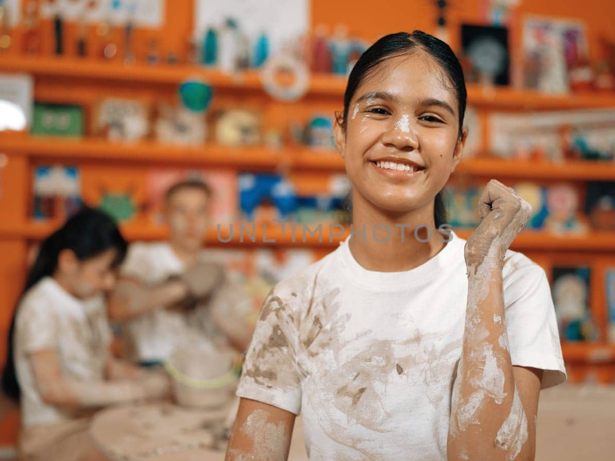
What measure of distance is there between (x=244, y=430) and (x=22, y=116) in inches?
102

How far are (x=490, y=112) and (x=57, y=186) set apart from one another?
7.47ft

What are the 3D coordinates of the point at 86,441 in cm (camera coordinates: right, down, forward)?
(-56, 54, 172)

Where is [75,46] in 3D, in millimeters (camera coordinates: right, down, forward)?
(-1129, -898, 3302)

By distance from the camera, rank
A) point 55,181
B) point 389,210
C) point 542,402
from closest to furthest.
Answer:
1. point 389,210
2. point 542,402
3. point 55,181

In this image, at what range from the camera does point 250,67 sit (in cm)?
330

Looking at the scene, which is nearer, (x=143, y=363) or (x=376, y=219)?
(x=376, y=219)

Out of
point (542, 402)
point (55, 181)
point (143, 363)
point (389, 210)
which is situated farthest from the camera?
point (55, 181)

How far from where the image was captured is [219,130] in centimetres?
329

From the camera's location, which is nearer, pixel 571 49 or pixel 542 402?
pixel 542 402

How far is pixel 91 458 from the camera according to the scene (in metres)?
1.62

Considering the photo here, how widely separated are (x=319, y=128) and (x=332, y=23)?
0.61 m

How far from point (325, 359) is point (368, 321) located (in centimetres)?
8

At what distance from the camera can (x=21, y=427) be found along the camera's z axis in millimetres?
2048

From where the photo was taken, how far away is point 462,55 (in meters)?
3.54

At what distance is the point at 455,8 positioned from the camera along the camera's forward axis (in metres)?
3.60

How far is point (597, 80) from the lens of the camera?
146 inches

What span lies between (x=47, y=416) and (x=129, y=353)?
87 cm

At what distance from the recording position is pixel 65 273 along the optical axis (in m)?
2.17

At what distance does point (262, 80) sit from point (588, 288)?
2.11 metres

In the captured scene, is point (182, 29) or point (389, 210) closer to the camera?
point (389, 210)

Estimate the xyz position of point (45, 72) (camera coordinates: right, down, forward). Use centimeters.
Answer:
(-121, -73, 314)

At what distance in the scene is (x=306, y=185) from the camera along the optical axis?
3511 mm
